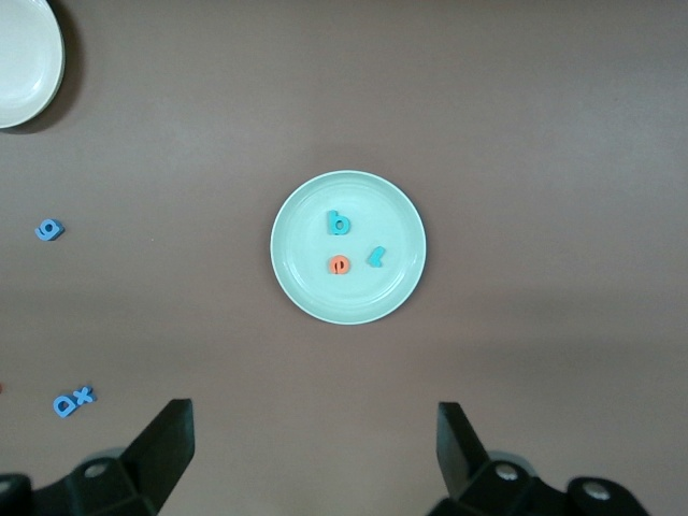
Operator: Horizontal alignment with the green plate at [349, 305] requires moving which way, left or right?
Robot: Right.
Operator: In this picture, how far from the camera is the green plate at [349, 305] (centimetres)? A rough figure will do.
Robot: About 56 centimeters.
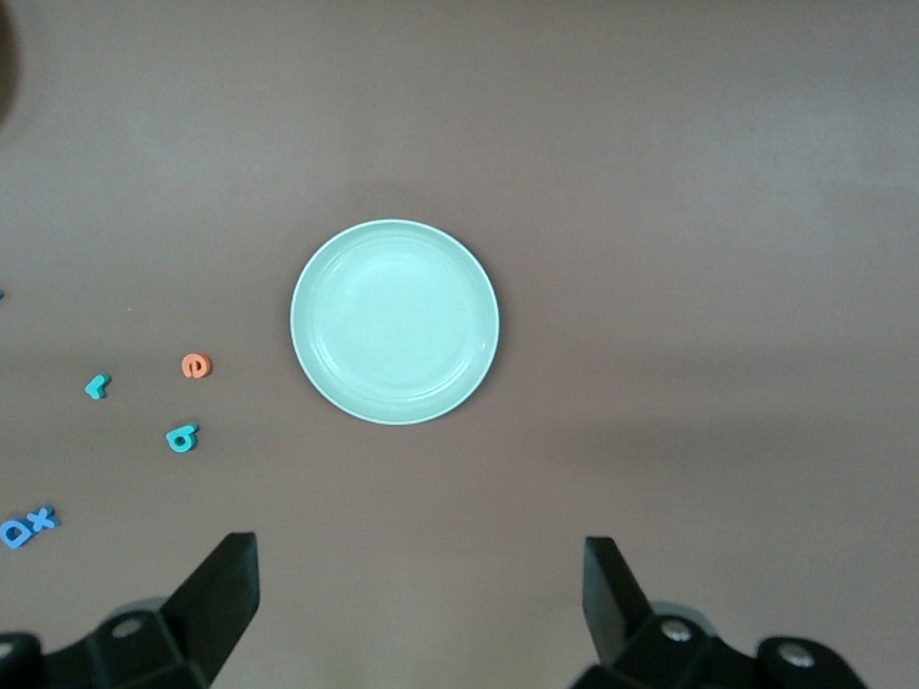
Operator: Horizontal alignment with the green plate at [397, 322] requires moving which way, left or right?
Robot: Left.
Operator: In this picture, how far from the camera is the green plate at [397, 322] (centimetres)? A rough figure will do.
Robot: About 55 centimeters.
